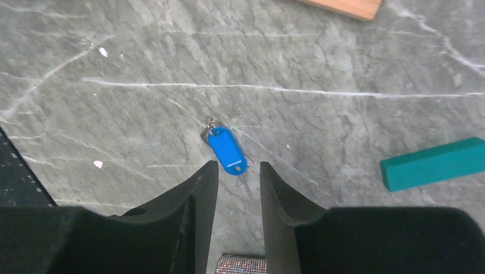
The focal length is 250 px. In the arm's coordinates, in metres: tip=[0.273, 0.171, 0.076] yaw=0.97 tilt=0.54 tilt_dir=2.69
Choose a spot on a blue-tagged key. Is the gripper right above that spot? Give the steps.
Blue-tagged key: at (216, 135)
Where the gripper would land: (248, 131)
Offset right in the picture ≈ -0.027 m
Offset up in the picture ≈ -0.003 m
Picture right, in the arm's axes = (cos(yaw), sin(yaw)) = (cos(0.97), sin(0.97)) = (0.565, 0.825)
Picture up, in the arm's axes = (-sin(yaw), cos(yaw)) = (-0.825, 0.565)
Move = offset right × picture right + offset up × picture up = -0.027 × (0.565, 0.825) + (-0.003) × (-0.825, 0.565) = (-0.013, -0.024) m
New position = tip + move = (0.273, 0.171) + (-0.013, -0.024) = (0.260, 0.147) m
Distance to move = √((-0.013)² + (-0.024)²) = 0.027 m
Lined up (within 0.02 m)? 0.027 ≥ 0.02, so no
